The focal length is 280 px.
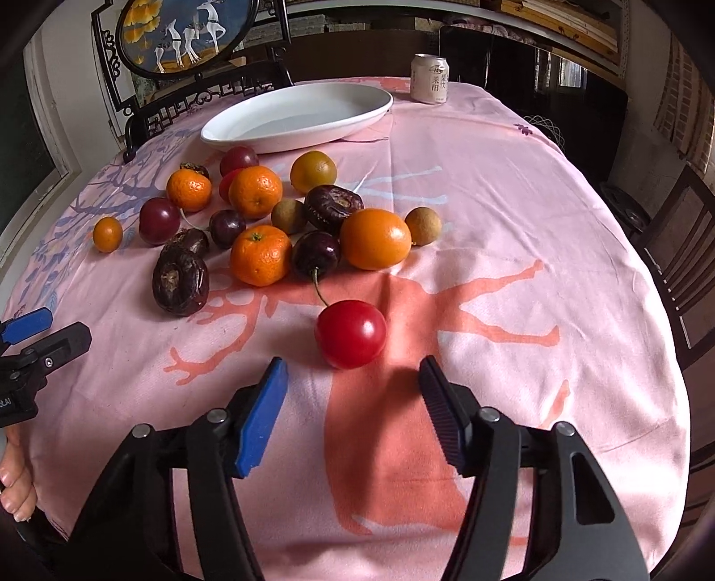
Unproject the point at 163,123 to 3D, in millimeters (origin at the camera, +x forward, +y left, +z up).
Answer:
(412, 422, 373)

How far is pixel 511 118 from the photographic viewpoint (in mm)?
319

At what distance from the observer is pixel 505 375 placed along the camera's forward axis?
116mm

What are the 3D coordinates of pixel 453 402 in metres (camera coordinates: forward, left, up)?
(0.080, -0.032, -0.036)

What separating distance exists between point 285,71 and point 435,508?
0.64 m

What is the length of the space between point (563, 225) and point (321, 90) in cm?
40.7

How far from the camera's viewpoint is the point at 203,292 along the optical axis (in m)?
0.15

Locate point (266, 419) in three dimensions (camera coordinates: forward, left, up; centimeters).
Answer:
(8.6, 3.1, -4.5)

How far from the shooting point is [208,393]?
0.396 ft

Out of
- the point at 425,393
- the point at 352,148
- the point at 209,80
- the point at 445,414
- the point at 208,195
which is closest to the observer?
the point at 445,414

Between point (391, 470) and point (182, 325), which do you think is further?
point (182, 325)

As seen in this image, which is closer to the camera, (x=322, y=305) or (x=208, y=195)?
(x=322, y=305)

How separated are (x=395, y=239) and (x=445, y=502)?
0.13m

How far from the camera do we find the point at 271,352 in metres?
0.13

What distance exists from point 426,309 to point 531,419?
81 mm

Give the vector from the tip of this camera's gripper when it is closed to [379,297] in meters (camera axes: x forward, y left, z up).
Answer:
(0.021, -0.013, 0.033)

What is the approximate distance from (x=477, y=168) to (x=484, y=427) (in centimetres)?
24.3

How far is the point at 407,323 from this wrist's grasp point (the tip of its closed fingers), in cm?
3.4

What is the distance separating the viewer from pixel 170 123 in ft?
1.38

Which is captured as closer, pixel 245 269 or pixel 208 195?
pixel 245 269

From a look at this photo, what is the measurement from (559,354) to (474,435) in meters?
0.09

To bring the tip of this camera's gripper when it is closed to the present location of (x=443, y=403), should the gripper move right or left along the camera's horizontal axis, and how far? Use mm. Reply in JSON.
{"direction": "right", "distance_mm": 29}

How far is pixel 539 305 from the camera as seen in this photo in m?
0.14

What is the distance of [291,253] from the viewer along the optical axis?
154mm

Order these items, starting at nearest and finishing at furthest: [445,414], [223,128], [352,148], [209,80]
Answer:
[445,414] → [352,148] → [223,128] → [209,80]

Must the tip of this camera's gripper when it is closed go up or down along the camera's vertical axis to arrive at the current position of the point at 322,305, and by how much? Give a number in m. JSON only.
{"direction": "up", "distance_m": 0.029}

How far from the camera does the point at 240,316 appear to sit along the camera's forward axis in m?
0.15
